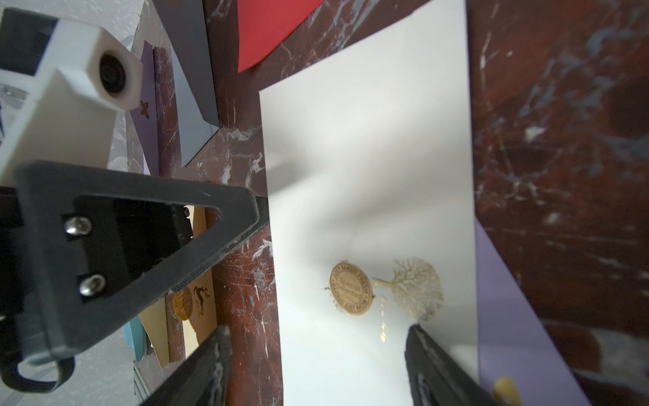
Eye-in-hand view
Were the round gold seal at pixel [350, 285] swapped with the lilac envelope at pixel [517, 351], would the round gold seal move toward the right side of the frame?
yes
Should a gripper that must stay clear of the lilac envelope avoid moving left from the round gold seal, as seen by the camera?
no
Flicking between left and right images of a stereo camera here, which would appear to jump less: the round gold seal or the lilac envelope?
the round gold seal
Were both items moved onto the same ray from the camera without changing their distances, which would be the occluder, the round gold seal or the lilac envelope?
the lilac envelope
